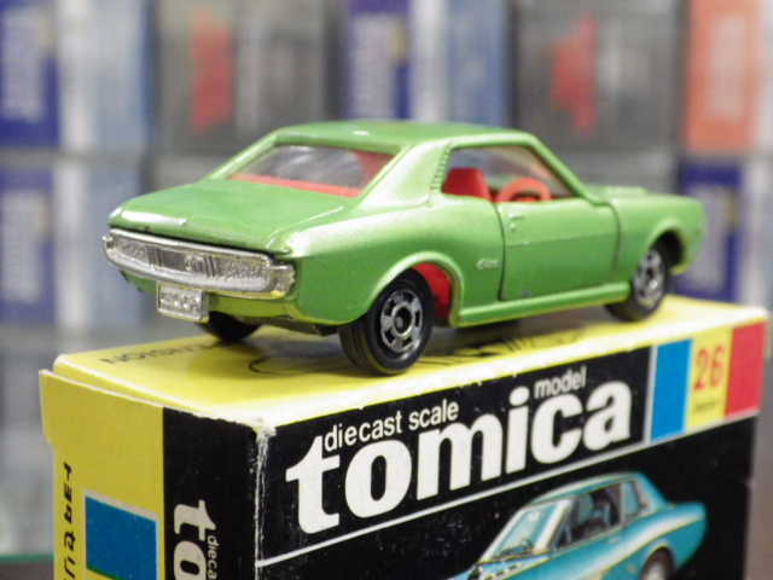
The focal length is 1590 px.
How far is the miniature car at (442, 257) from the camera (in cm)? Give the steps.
Edge pixels: (103, 245), (699, 245)
Physical span ≈ 6.1 cm
Span in the image = 699 − 103 = 596 px
Depth = focal length × physical span / span in the image = 1590 × 6.1 / 596 = 16.3 cm
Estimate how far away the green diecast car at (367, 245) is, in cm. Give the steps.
Edge pixels: (103, 245), (699, 245)
Physical span ≈ 6.1 cm
Span in the image = 699 − 103 = 596 px
Depth = focal length × physical span / span in the image = 1590 × 6.1 / 596 = 16.3 cm
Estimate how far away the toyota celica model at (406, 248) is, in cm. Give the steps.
Edge pixels: (104, 248), (700, 248)
Physical span ≈ 6.1 cm
Span in the image = 700 − 104 = 596 px
Depth = focal length × physical span / span in the image = 1590 × 6.1 / 596 = 16.3 cm
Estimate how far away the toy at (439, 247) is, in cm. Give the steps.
Edge pixels: (102, 243), (702, 243)
Physical span ≈ 6.2 cm
Span in the image = 702 − 102 = 600 px
Depth = focal length × physical span / span in the image = 1590 × 6.2 / 600 = 16.4 cm
